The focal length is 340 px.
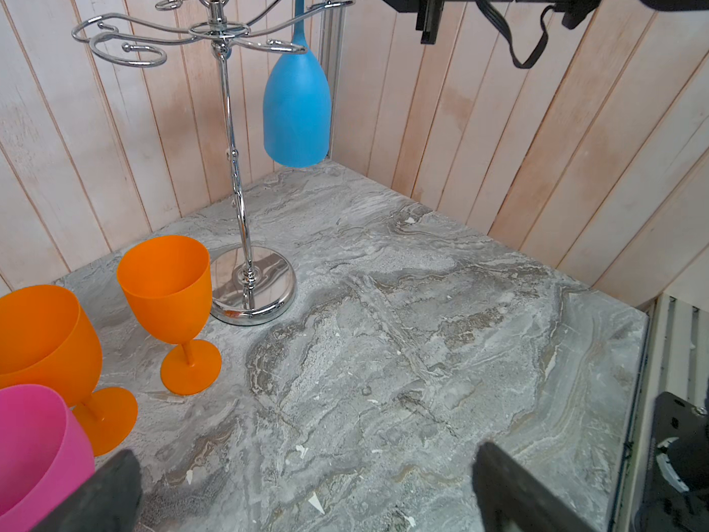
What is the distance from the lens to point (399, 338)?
0.498m

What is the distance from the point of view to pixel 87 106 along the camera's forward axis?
44.1cm

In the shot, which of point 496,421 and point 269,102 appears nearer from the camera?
point 269,102

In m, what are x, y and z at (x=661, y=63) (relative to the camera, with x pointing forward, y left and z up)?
(0.542, -0.416, 0.261)

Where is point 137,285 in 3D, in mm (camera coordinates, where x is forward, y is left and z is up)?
(312, 216, -18)

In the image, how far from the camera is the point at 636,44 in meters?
0.544

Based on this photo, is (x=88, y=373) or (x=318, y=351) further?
(x=318, y=351)

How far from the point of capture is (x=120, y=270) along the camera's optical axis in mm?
287

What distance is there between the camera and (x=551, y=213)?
701 millimetres

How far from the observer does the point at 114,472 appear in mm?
75

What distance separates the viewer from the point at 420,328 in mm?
518

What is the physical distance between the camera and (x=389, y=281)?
0.577 meters

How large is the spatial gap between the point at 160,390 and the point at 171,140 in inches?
15.95

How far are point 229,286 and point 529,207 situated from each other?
1.912 feet

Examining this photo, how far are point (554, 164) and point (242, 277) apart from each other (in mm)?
574

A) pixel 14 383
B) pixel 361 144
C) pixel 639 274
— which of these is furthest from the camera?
pixel 361 144

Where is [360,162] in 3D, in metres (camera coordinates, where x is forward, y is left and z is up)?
(0.885, -0.008, 0.246)

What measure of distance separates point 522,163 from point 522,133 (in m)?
0.050

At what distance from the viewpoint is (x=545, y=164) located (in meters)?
0.669

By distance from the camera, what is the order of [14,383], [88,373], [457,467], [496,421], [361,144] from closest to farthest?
[14,383] < [88,373] < [457,467] < [496,421] < [361,144]

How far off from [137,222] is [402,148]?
0.579m

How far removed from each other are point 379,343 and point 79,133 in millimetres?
517

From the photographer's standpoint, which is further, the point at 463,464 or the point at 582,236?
the point at 582,236
